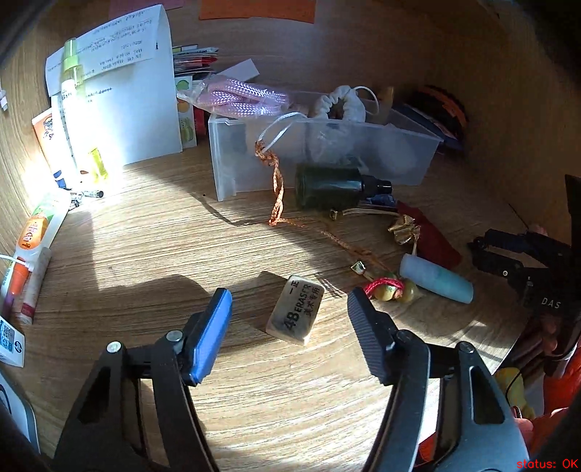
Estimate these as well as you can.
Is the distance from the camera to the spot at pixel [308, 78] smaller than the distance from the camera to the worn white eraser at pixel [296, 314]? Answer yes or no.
No
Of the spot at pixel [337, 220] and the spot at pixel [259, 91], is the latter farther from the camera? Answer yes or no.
No
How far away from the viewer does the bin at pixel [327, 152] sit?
About 7.7 inches
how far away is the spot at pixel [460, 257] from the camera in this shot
About 6.5 inches
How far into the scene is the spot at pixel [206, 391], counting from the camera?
About 3.5 inches
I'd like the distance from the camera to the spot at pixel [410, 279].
About 5.5 inches
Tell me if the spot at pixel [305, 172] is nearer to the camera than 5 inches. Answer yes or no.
No
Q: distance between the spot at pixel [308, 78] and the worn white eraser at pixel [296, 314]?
About 16.7 inches
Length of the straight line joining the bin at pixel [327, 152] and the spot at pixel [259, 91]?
About 3.3 inches
